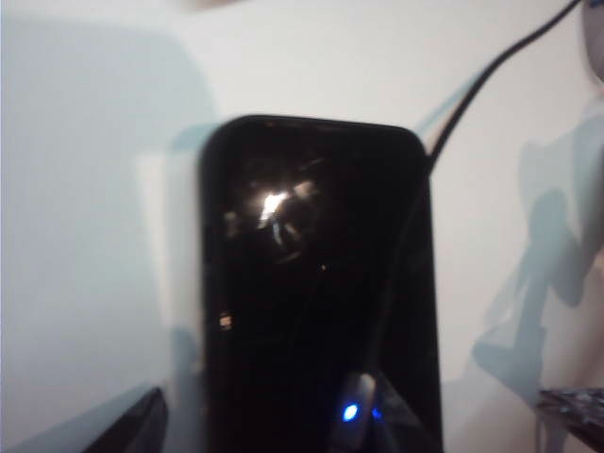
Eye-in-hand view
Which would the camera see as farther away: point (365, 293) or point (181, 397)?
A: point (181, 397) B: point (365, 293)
B
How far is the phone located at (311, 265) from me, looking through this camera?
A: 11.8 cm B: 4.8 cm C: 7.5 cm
A
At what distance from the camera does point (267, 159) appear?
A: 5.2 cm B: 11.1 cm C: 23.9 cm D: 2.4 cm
B
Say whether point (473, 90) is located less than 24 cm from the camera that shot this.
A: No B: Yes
B
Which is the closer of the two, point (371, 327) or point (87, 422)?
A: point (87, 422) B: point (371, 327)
A
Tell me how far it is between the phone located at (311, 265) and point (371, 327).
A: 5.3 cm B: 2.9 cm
B
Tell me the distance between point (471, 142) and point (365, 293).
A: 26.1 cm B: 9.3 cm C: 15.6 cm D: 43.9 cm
B
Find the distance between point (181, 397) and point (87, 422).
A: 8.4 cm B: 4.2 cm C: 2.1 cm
C
